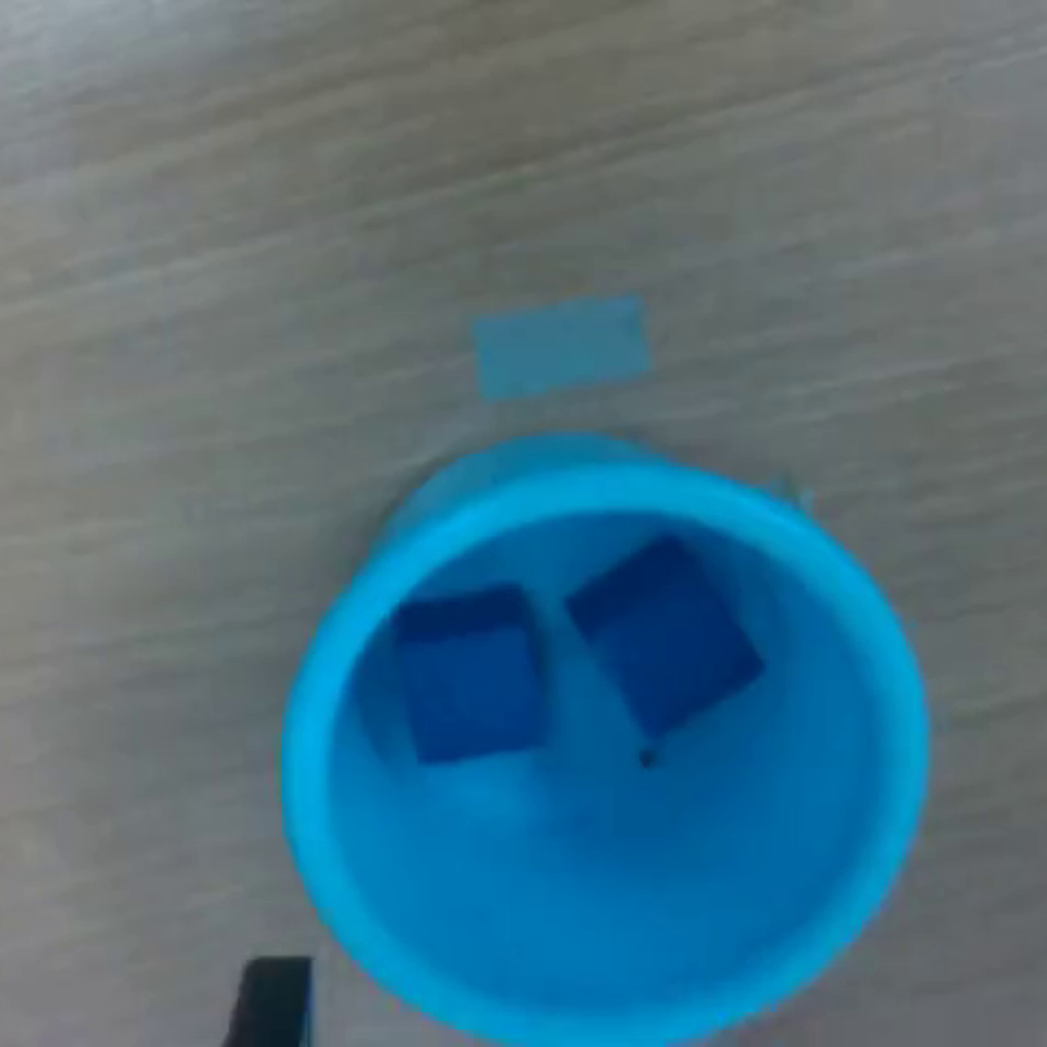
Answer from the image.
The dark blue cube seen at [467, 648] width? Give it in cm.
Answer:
approx. 2.5 centimetres
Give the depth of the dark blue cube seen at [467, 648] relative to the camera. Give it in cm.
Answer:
approx. 24.7 centimetres
